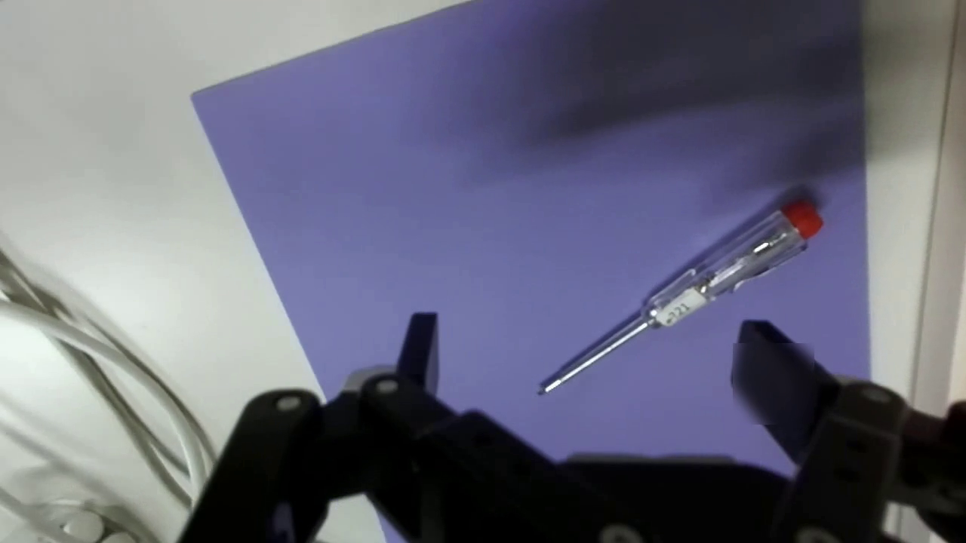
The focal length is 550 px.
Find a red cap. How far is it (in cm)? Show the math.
Position in the image: (802, 219)
Opposite edges: (793, 202), (817, 233)
Apparent size = √((817 − 793)² + (233 − 202)²) = 39 px
Actual size ≈ 1.4 cm
Depth = focal length × actual size ÷ apparent size = 550 × 1.4 ÷ 39 = 19.7 cm
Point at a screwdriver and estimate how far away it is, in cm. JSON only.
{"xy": [680, 306], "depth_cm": 22.7}
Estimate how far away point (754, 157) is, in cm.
21.2
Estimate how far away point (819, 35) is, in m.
0.192
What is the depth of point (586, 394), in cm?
26.8
